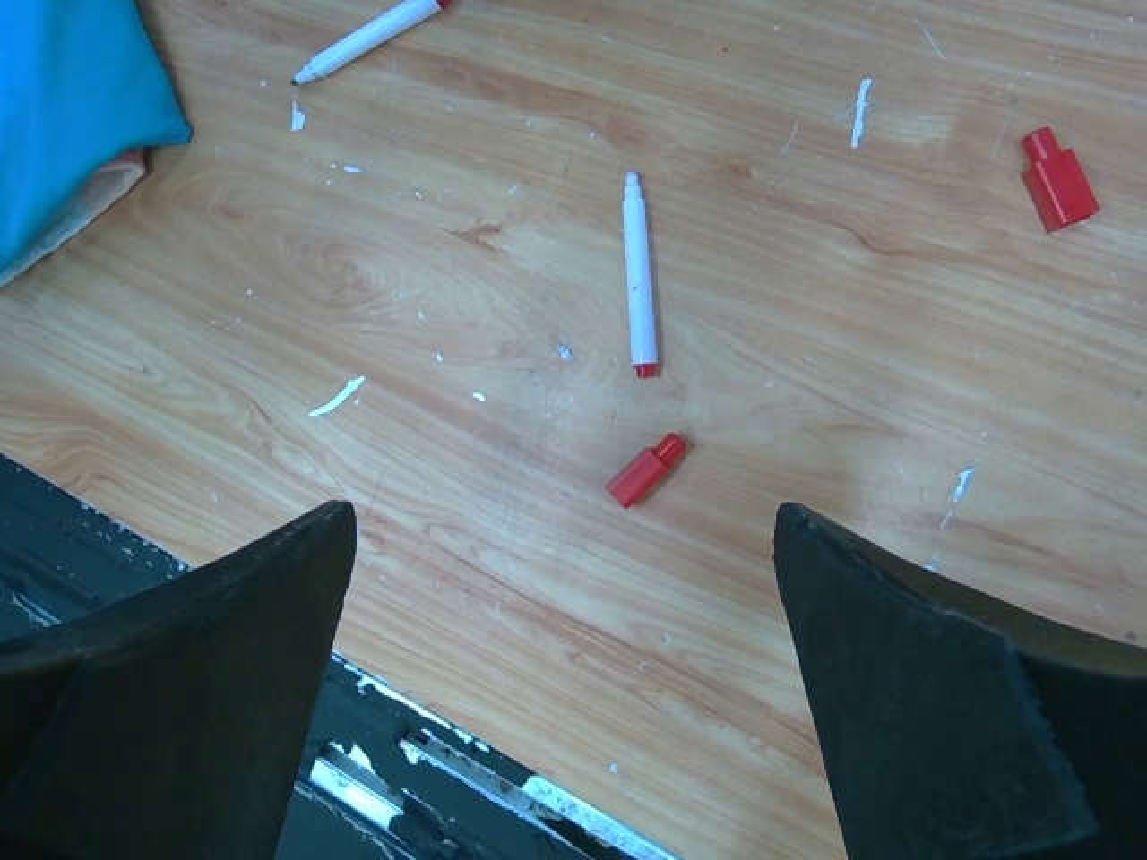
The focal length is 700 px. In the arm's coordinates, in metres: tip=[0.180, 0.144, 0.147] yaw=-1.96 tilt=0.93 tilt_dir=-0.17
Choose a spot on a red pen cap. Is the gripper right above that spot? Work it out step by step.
Red pen cap: pixel (631, 484)
Going straight down, the gripper lands at: (641, 487)
Error right in the image: about -0.004 m
Error up in the image: about 0.002 m
Image right, in the arm's axes = (cos(yaw), sin(yaw)) = (cos(-1.96), sin(-1.96)) = (-0.379, -0.925)
Image up, in the arm's axes = (-sin(yaw), cos(yaw)) = (0.925, -0.379)
Move = error right * image right + error up * image up = -0.004 * (-0.379, -0.925) + 0.002 * (0.925, -0.379) = (0.003, 0.003) m
New position = tip + move = (0.180, 0.144) + (0.003, 0.003) = (0.183, 0.147) m
Length of the move = sqrt(0.003^2 + 0.003^2) = 0.004 m
Lined up (within 0.02 m)? 0.004 < 0.02, so yes
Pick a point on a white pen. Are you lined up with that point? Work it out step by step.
White pen: pixel (642, 330)
Going straight down, the gripper lands at: (641, 487)
Error right in the image: about 0.001 m
Error up in the image: about 0.062 m
Image right, in the arm's axes = (cos(yaw), sin(yaw)) = (cos(-1.96), sin(-1.96)) = (-0.379, -0.925)
Image up, in the arm's axes = (-sin(yaw), cos(yaw)) = (0.925, -0.379)
Move = error right * image right + error up * image up = 0.001 * (-0.379, -0.925) + 0.062 * (0.925, -0.379) = (0.057, -0.024) m
New position = tip + move = (0.180, 0.144) + (0.057, -0.024) = (0.237, 0.120) m
Length of the move = sqrt(0.057^2 + (-0.024)^2) = 0.062 m
Lined up (within 0.02 m)? 0.062 >= 0.02, so no
